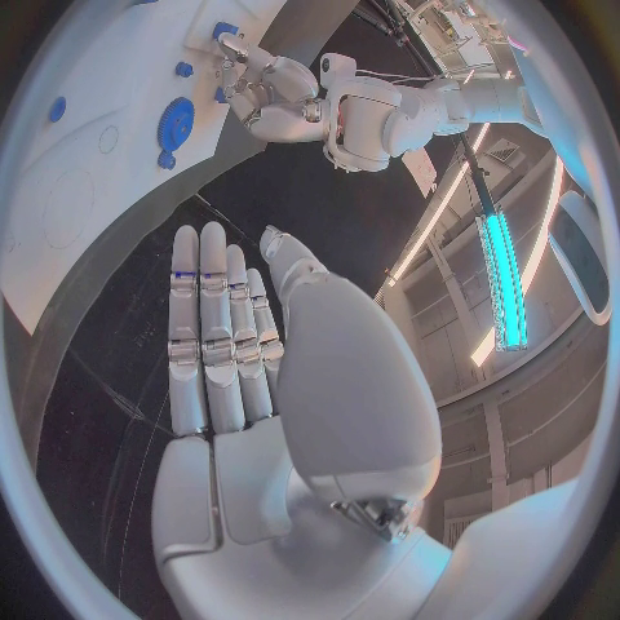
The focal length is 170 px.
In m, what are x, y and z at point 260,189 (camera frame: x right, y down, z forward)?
(-0.245, -0.544, 0.878)

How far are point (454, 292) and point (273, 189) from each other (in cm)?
237.5

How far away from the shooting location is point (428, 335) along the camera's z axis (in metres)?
2.427

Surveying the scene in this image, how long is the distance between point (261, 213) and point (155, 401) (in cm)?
94.0

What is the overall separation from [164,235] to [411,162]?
1520mm

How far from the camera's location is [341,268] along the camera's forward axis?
47.15 inches

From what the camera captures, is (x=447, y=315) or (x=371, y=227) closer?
(x=371, y=227)

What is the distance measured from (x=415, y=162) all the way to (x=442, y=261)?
5.836 ft

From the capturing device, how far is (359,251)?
45.29 inches

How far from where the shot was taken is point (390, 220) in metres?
1.058

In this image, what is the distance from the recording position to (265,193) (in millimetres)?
894

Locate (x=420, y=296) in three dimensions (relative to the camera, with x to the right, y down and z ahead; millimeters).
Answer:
(2068, -183, 2673)

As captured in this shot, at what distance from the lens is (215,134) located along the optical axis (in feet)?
0.825

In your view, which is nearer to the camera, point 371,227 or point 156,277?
point 156,277

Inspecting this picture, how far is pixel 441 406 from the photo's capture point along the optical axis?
46.96 inches

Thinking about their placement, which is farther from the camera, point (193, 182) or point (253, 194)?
point (253, 194)

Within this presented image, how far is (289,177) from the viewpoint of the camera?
2.863 feet
